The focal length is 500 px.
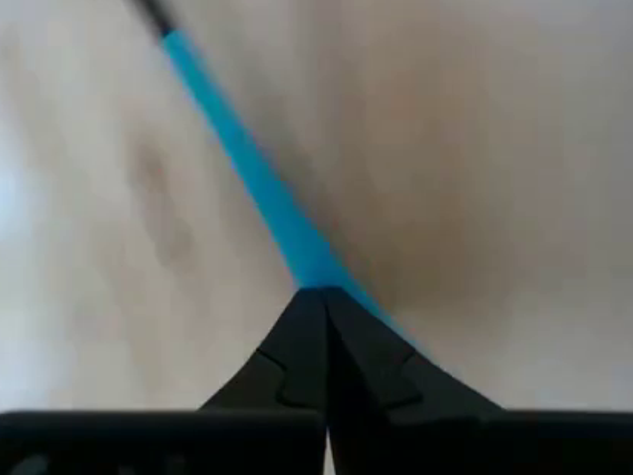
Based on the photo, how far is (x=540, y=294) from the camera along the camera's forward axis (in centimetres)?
8.5

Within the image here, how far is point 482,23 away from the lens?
0.237 ft

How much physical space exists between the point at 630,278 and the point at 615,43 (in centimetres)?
3.5

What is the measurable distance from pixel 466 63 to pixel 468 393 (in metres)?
0.046

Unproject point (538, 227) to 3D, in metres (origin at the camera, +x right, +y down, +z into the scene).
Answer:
(0.035, -0.002, 0.081)

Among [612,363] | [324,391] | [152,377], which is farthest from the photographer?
[152,377]

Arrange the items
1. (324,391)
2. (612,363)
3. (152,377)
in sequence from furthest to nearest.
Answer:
1. (152,377)
2. (612,363)
3. (324,391)

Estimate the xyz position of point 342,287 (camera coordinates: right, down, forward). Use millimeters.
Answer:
(5, 9, 92)

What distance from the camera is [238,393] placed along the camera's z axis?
62 mm

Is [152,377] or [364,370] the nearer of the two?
[364,370]

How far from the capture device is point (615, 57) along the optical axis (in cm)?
7.1

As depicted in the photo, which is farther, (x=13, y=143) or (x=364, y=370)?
(x=13, y=143)

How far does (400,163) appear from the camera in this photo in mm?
82

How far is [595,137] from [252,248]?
0.190ft

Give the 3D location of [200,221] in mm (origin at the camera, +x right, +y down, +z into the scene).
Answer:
(-22, -3, 93)

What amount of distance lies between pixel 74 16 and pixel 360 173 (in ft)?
0.189

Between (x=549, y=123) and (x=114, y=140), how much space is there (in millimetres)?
74

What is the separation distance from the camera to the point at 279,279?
0.094m

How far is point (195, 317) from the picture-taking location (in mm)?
101

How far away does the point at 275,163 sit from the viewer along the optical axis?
3.39 inches

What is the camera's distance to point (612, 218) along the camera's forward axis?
78 millimetres

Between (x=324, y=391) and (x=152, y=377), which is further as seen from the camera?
(x=152, y=377)

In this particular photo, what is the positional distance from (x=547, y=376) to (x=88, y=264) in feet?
0.298
